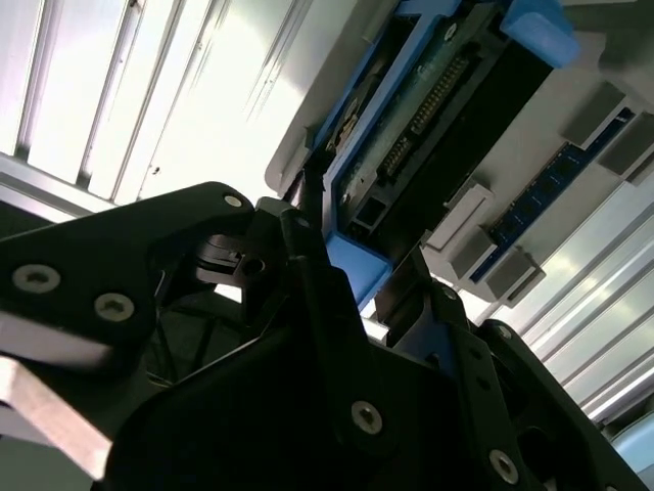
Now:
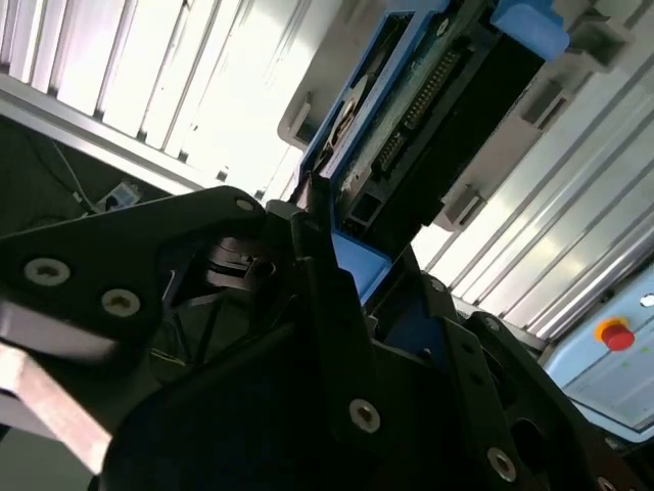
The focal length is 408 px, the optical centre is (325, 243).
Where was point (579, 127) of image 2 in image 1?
out of view
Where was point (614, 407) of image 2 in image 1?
out of view
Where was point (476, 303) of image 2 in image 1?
hidden
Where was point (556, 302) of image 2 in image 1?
[615, 381]
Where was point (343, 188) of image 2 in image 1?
moved
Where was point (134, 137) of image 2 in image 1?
[73, 184]
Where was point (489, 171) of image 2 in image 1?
[547, 230]
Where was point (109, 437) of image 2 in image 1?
on the gripper
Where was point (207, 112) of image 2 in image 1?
[171, 151]
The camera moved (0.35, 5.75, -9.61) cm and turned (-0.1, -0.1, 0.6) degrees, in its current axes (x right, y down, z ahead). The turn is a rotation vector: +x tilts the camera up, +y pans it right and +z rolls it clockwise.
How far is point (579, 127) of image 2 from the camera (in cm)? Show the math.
Same point in image 1: out of view, so can't triangulate
Estimated depth: about 37.4 cm
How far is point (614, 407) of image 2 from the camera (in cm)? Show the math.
Same point in image 1: out of view, so can't triangulate
Estimated depth: about 52.8 cm
